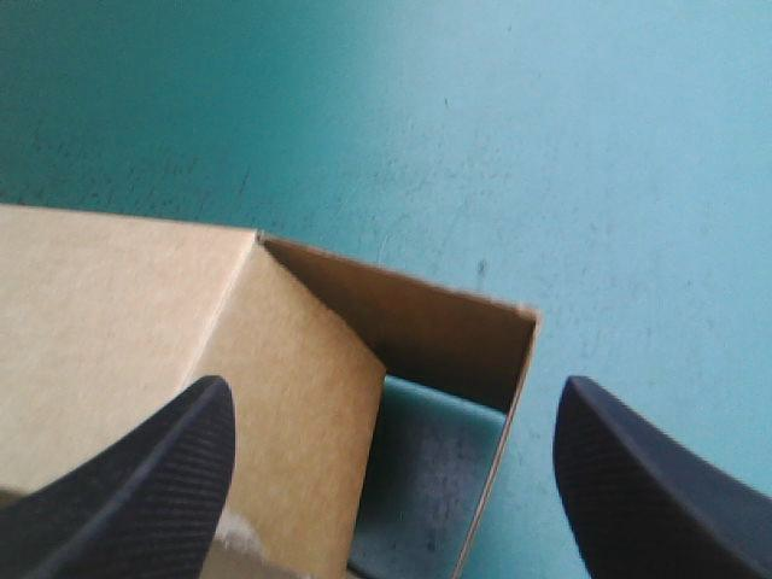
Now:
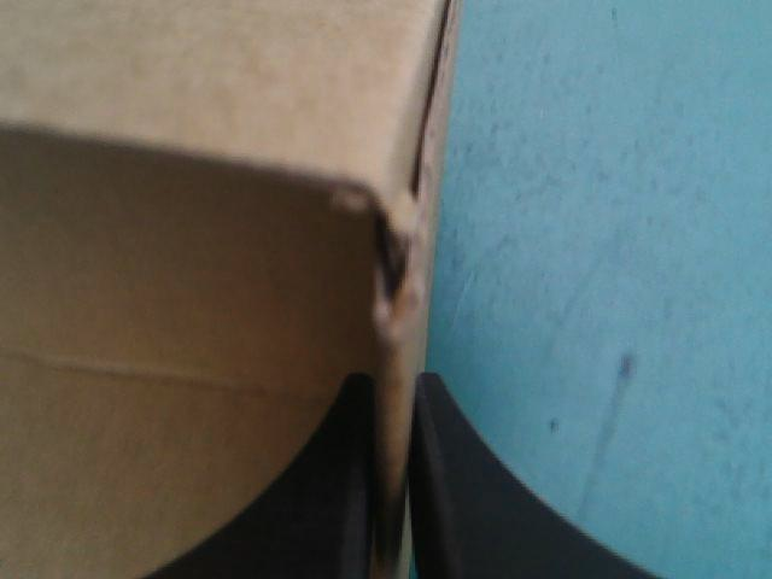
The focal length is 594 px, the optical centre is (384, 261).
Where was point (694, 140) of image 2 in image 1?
[498, 150]
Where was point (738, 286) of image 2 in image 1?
[537, 216]
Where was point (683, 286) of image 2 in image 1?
[506, 221]
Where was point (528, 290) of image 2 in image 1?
[420, 238]
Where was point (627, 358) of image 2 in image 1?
[482, 263]
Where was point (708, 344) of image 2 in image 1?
[527, 248]
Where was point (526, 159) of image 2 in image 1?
[409, 174]
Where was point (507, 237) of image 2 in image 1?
[404, 213]
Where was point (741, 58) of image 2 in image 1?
[515, 110]
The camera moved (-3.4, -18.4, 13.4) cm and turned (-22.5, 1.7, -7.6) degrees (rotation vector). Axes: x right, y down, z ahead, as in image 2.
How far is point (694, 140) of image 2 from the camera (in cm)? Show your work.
In image 1: (498, 150)
Lens distortion: small
Without the rotation = (498, 150) rotated by (22.5, -1.7, 7.6) degrees = (530, -104)
Disparity in y = -104 - 140 = -244 px
Pixels from centre = -104 - 261 = -365 px
Depth = (focal length * move down - pixels from centre * move ahead) / disparity = (594 * (-18.4) - (-365) * 13.4) / (-244) = (-10929.6 - (-4891)) / (-244) = -6038.6 / (-244) = 24.7 cm
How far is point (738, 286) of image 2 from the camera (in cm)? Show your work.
In image 1: (537, 216)
Lens distortion: small
Without the rotation = (537, 216) rotated by (22.5, -1.7, 7.6) degrees = (555, -14)
Disparity in y = -14 - 286 = -300 px
Pixels from centre = -14 - 261 = -275 px
Depth = (focal length * move down - pixels from centre * move ahead) / disparity = (594 * (-18.4) - (-275) * 13.4) / (-300) = (-10929.6 - (-3685)) / (-300) = -7244.6 / (-300) = 24.1 cm
